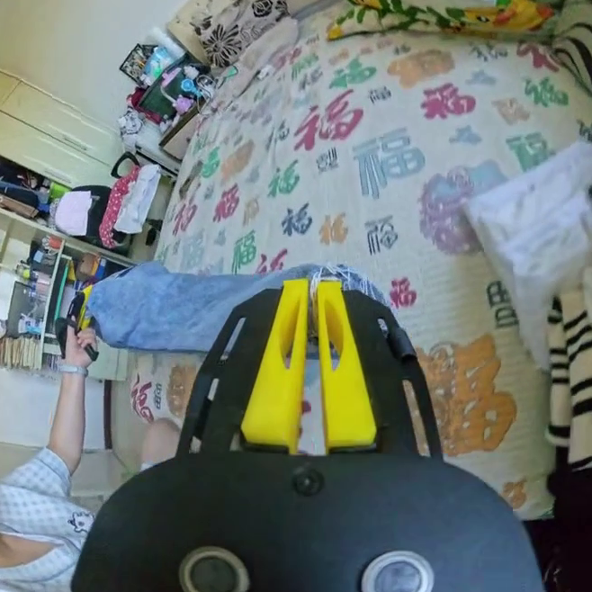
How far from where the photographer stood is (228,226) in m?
0.824

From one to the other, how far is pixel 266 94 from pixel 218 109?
0.549 metres

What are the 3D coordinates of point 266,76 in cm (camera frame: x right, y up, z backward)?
(-19.0, 124.6, -111.8)

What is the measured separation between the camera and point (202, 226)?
95.2 centimetres

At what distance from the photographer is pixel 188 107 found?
1.759 m

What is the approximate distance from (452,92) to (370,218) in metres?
0.443

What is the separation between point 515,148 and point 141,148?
9.593 ft

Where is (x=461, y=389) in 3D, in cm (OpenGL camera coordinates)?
(25.9, -14.9, -32.9)

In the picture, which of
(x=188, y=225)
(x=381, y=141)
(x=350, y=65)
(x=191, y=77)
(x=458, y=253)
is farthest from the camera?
(x=191, y=77)

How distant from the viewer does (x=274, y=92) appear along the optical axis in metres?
0.975

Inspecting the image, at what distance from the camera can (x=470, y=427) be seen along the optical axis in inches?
11.97

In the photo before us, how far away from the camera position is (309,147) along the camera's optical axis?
0.682m

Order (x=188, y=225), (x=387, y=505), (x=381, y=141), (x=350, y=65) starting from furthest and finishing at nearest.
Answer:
(x=188, y=225) → (x=350, y=65) → (x=381, y=141) → (x=387, y=505)

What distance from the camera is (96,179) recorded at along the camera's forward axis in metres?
2.337

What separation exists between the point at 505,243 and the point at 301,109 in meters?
0.850

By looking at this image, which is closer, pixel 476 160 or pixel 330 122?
pixel 476 160

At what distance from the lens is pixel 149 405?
88.0 cm

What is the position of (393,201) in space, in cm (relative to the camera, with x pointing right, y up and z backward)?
(20.0, 19.6, -47.5)

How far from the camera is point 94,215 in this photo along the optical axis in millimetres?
1793

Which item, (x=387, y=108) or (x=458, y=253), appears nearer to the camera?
(x=458, y=253)

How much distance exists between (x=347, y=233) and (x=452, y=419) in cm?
41.1

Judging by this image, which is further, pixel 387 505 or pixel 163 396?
pixel 163 396

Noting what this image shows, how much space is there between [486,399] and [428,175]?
1.425ft
